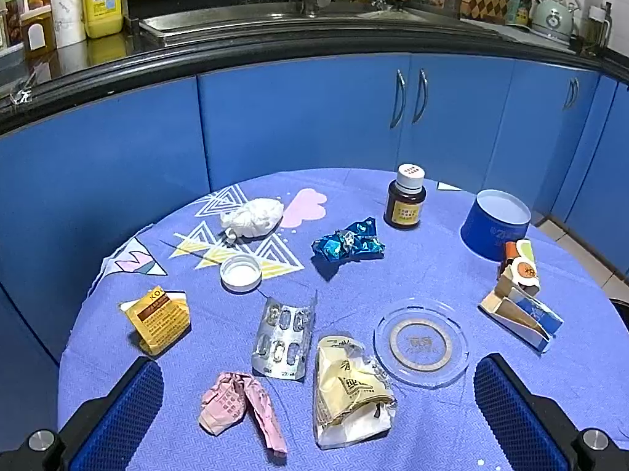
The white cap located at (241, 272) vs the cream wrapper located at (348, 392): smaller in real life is the white cap.
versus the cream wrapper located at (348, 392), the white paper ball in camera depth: farther
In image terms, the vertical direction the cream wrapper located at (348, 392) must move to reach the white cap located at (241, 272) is up.
